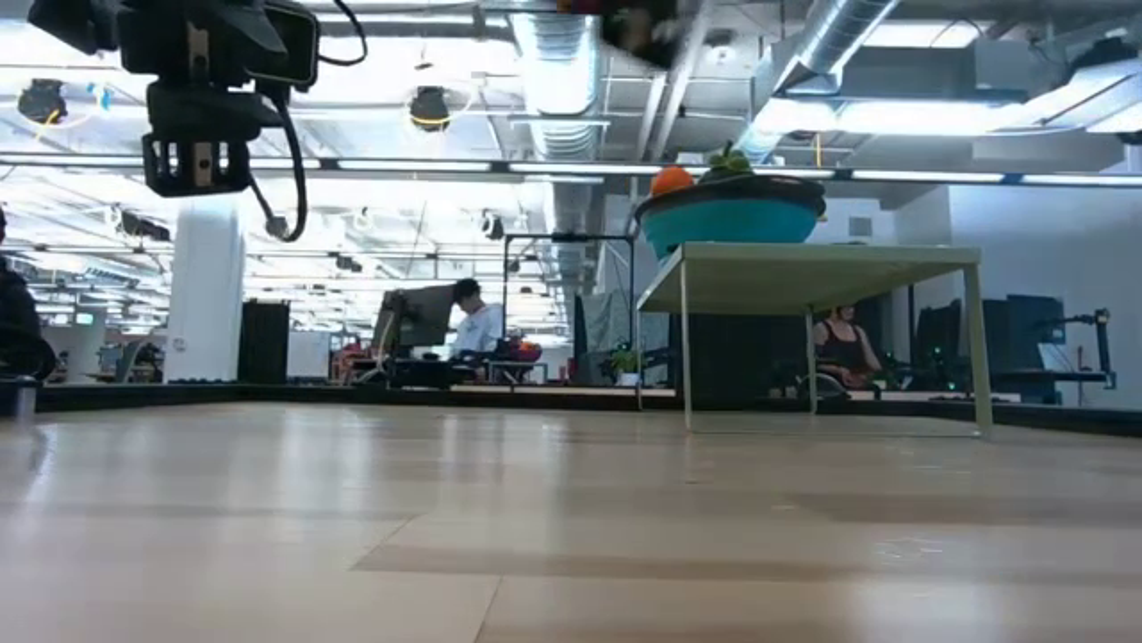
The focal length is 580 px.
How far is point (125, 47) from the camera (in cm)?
31.5
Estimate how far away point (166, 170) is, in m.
0.356
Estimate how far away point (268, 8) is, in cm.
35.7
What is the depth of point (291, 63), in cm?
38.1
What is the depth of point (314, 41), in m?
0.380
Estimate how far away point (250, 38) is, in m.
0.279
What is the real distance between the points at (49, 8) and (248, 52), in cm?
12.4
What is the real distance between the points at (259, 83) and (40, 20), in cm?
12.9
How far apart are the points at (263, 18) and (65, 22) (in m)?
0.187
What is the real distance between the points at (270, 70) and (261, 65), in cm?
0.6
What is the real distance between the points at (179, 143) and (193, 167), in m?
0.015
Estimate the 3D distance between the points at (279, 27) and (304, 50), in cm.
1.9
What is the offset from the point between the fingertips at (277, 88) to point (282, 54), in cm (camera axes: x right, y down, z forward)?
0.7, -1.3, -0.8
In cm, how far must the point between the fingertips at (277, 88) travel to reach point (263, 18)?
3.6
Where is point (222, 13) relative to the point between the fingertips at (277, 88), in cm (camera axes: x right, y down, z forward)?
-2.0, -3.0, -1.4
